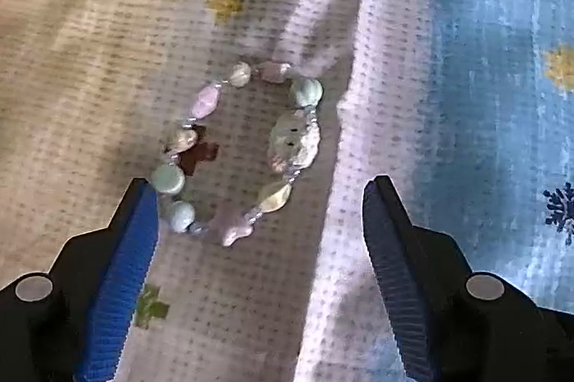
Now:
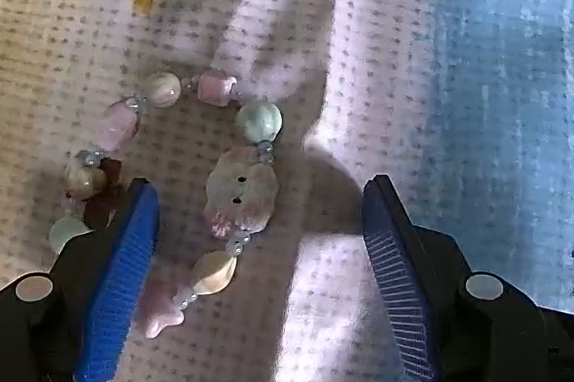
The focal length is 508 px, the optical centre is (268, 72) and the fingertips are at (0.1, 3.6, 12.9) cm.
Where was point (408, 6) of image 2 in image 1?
[412, 17]
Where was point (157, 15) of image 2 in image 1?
[233, 24]
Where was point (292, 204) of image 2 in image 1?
[329, 148]
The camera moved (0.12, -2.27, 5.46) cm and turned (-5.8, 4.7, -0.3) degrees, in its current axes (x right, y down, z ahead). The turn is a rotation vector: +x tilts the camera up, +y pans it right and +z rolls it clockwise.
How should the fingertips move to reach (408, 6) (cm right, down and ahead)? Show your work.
In image 1: (412, 17)
Lens distortion: small
Corrected for the turn = (412, 17) rotated by (5.8, -4.7, 0.3) degrees = (370, -34)
Shift in y = -34 - 6 = -40 px
Pixels from centre = -34 - 72 = -106 px
Depth = (focal length * move down - pixels from centre * move ahead) / shift = (508 * (-2.27) - (-106) * 5.46) / (-40) = (-1153.16 - (-578.76)) / (-40) = -574.4 / (-40) = 14.4 cm
Right of the camera ~ 4.1 cm
Down from the camera ~ -1.9 cm
From the fingertips = (right, down, depth) - fingertips = (4.1, -1.9, 14.4) - (0.1, 3.6, 12.9) = (4.0, -5.5, 1.5) cm
Between the fingers? no
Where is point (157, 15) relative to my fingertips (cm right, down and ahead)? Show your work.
In image 1: (233, 24)
Lens distortion: small
Corrected for the turn = (233, 24) rotated by (5.8, -4.7, 0.3) degrees = (190, -30)
Shift in y = -30 - 15 = -45 px
Pixels from centre = -30 - 72 = -102 px
Depth = (focal length * move down - pixels from centre * move ahead) / shift = (508 * (-2.27) - (-102) * 5.46) / (-45) = (-1153.16 - (-556.92)) / (-45) = -596.24 / (-45) = 13.2 cm
Right of the camera = (x - centre x) * depth / focal length = (157 - 268) * 13.2 / 508 = -2.9 cm
Down from the camera = (y - centre y) * depth / focal length = (15 - 72) * 13.2 / 508 = -1.5 cm
From the fingertips = (right, down, depth) - fingertips = (-2.9, -1.5, 13.2) - (0.1, 3.6, 12.9) = (-3.0, -5.1, 0.3) cm
Between the fingers? no
